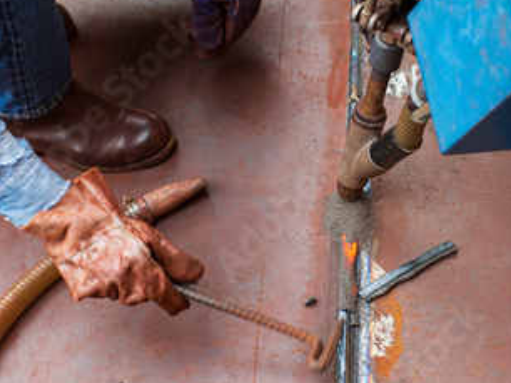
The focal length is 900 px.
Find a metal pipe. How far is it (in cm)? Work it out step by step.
Location: (381, 151)
Edge pixels: (338, 188), (428, 111)
Size in pixels = sqrt((428 - 338)^2 + (188 - 111)^2) = 118 px
Real size: about 14.5 cm
Depth = focal length * real size / size in pixels = 900 * 14.5 / 118 = 110.6 cm
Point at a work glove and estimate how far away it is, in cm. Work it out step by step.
Location: (111, 250)
Edge pixels: (49, 209), (189, 305)
Size in pixels = sqrt((189 - 49)^2 + (305 - 209)^2) = 170 px
Real size: about 18.9 cm
Depth = focal length * real size / size in pixels = 900 * 18.9 / 170 = 100.1 cm
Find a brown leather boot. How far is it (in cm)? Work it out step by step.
Location: (97, 132)
Edge pixels: (4, 119), (174, 142)
Size in pixels = sqrt((174 - 4)^2 + (142 - 119)^2) = 172 px
Real size: about 24.5 cm
Depth = focal length * real size / size in pixels = 900 * 24.5 / 172 = 128.2 cm
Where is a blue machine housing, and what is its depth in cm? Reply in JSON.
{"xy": [500, 51], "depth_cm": 78.9}
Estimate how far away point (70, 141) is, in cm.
128.1
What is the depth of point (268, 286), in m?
1.190
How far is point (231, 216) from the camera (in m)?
1.254
